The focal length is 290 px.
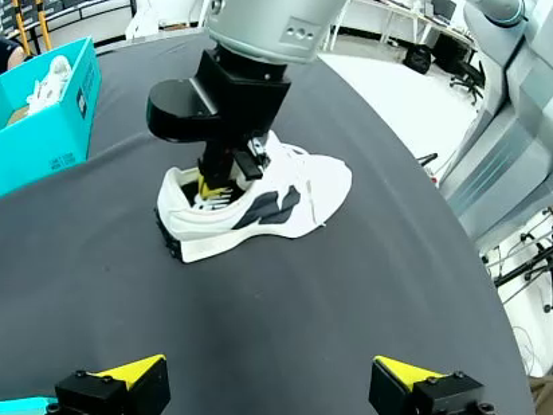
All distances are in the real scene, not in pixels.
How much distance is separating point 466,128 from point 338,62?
1518mm

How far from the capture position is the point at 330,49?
2.859 m

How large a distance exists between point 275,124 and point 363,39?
390.9cm

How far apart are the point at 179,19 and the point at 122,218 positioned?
3.147 m

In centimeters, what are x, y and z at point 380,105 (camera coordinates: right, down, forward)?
(88.1, -90.3, 222.3)

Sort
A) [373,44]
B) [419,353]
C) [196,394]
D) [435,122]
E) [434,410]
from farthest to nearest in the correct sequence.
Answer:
[373,44] → [435,122] → [419,353] → [196,394] → [434,410]

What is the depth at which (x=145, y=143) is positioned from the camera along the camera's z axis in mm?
477

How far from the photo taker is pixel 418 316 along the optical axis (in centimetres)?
36.1

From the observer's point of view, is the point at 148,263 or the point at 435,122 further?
the point at 435,122

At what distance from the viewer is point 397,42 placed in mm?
3649

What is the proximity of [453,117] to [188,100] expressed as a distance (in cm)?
318.2

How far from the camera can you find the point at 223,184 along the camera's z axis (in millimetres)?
324

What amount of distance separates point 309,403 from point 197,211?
262 millimetres

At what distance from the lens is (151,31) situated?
217.5cm

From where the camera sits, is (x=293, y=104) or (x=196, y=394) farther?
(x=293, y=104)

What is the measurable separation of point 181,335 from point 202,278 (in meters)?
0.078

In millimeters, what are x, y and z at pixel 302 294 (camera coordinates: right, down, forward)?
(35, 113, 356)

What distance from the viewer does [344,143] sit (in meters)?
0.557

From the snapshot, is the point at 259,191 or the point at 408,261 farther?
the point at 408,261

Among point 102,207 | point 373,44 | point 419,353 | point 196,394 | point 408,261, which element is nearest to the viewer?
point 196,394

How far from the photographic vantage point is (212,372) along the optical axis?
0.280m

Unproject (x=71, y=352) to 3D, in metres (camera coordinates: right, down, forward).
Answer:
(-0.262, 0.171, 0.254)

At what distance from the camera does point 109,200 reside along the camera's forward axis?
39.4 cm
